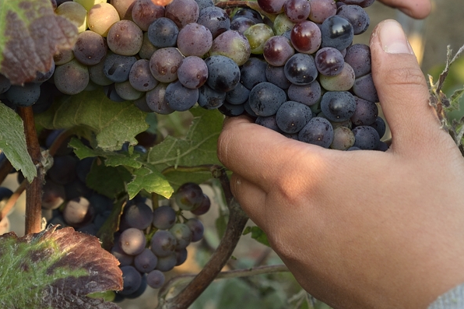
<question>Checking: how far is the grape cluster at 227,50 from my camera right now? Reply in plain English.</question>
<answer>Looking through the camera, the grape cluster at 227,50 is about 44.7 centimetres away.</answer>
